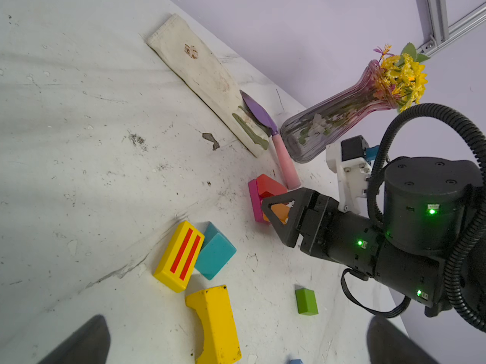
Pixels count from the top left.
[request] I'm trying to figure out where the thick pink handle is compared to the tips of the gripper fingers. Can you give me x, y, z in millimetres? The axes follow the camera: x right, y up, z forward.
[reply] [82, 97, 393]
